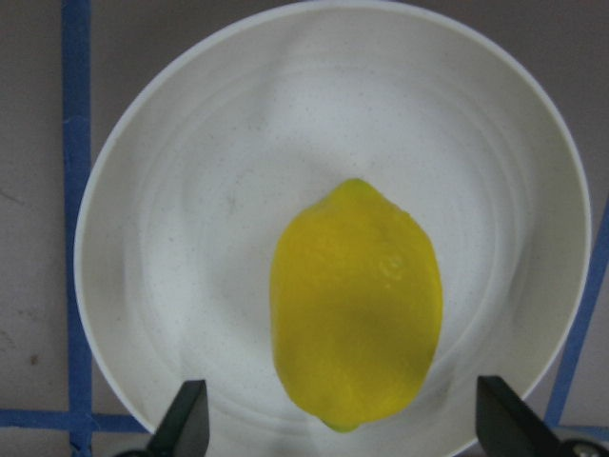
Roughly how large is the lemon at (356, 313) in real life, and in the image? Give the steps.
Actual size ≈ 8.3 cm
Opposite edges: (352, 179), (360, 424)
Size in pixels = √((360 - 352)² + (424 - 179)²) = 245 px
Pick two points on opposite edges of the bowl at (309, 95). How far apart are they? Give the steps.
Actual size ≈ 19.2 cm
Opposite edges: (77, 228), (589, 228)
Size in pixels = 589 - 77 = 512 px
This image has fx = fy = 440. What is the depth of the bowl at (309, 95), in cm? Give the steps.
Distance = focal length × actual size / size in pixels = 440 × 19.2 / 512 = 16.5 cm
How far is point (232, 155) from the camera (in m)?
0.173
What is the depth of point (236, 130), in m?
0.170
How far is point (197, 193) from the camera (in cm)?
17.5
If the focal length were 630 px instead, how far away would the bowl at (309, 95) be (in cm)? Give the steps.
Distance = focal length × actual size / size in pixels = 630 × 19.2 / 512 = 23.6 cm
